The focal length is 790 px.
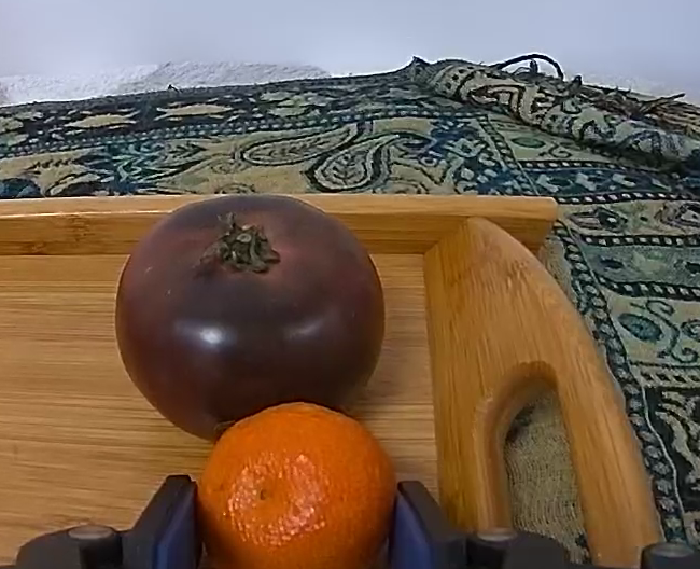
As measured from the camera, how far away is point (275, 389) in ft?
0.566

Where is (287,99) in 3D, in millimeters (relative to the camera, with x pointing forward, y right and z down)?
(405, -32, -95)

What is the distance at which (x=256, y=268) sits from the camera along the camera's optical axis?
0.178 metres

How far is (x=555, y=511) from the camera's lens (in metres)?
0.183

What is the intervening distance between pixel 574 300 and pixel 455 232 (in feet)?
0.144

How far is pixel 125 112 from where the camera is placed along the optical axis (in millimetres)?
400

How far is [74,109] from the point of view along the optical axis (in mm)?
414

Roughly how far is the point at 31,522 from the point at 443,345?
116 mm

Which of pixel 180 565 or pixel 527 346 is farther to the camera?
pixel 527 346

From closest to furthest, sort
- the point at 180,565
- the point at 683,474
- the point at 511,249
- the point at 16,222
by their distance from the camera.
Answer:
the point at 180,565 < the point at 683,474 < the point at 511,249 < the point at 16,222

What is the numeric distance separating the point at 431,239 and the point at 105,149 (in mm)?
178

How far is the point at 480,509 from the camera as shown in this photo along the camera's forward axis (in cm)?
16.8

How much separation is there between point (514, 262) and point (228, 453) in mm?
98

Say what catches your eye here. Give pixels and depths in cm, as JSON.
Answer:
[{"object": "dark purple tomato-like fruit", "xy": [251, 311], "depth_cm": 17.3}]

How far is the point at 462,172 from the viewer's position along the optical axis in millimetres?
325

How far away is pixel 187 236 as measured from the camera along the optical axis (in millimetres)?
186

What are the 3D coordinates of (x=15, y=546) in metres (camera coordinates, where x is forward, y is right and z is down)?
(0.166, -0.076, 0.060)

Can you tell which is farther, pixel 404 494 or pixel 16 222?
pixel 16 222
